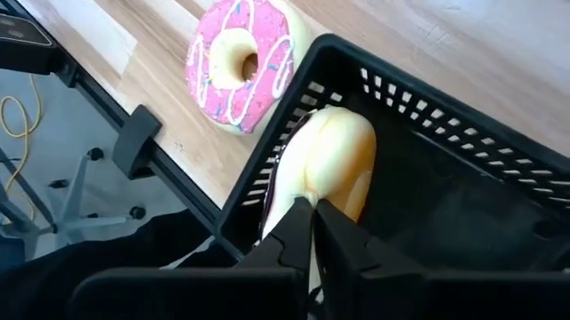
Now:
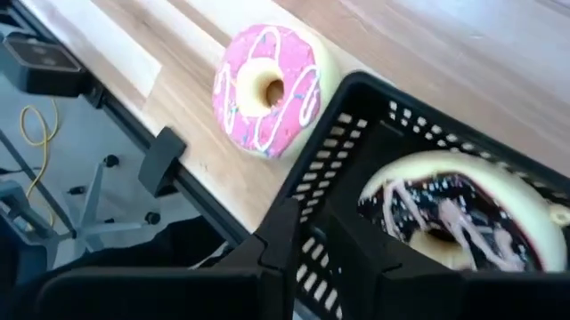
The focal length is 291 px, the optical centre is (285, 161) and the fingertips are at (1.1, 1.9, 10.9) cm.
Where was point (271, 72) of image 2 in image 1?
[245, 44]
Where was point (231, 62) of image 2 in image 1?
[204, 33]
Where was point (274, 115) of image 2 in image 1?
[247, 87]
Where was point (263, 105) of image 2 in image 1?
[237, 79]
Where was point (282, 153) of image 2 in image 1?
[255, 127]
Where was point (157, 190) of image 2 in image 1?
[131, 171]
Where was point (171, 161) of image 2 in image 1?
[145, 140]
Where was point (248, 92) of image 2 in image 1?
[222, 63]
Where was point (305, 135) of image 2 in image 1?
[276, 105]
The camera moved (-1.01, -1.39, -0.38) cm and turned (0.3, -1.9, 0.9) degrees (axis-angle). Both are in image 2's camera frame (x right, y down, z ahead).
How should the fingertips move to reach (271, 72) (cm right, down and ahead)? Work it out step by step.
In image 1: (245, 44)
Lens distortion: small
Corrected for the turn = (245, 44) rotated by (-0.3, 1.9, -0.9) degrees = (253, 47)
Parallax in y = 47 - 72 = -25 px
Pixels from centre = 47 - 161 = -114 px
Depth = (focal length * move down - pixels from centre * move ahead) / parallax = (291 * (-1.39) - (-114) * (-0.38)) / (-25) = (-404.49 - 43.32) / (-25) = -447.81 / (-25) = 17.9 cm
Right of the camera = (x - centre x) * depth / focal length = (271 - 285) * 17.9 / 291 = -0.9 cm
Down from the camera = (y - centre y) * depth / focal length = (72 - 161) * 17.9 / 291 = -5.5 cm
Offset = (right, down, depth) - fingertips = (-0.9, -5.5, 17.9) - (1.1, 1.9, 10.9) = (-2.0, -7.4, 7.0) cm
Would closing now pinch that exact spot? no
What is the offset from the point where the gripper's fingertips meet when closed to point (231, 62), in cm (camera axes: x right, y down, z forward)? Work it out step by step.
In image 1: (204, 33)
Lens distortion: small
Corrected for the turn = (204, 33) rotated by (-0.3, 1.9, -0.9) degrees = (213, 37)
Parallax in y = 37 - 62 = -25 px
Pixels from centre = 37 - 161 = -124 px
Depth = (focal length * move down - pixels from centre * move ahead) / parallax = (291 * (-1.39) - (-124) * (-0.38)) / (-25) = (-404.49 - 47.12) / (-25) = -451.61 / (-25) = 18.1 cm
Right of the camera = (x - centre x) * depth / focal length = (231 - 285) * 18.1 / 291 = -3.4 cm
Down from the camera = (y - centre y) * depth / focal length = (62 - 161) * 18.1 / 291 = -6.2 cm
Offset = (right, down, depth) - fingertips = (-3.4, -6.2, 18.1) - (1.1, 1.9, 10.9) = (-4.5, -8.1, 7.2) cm
Would closing now pinch that exact spot? no
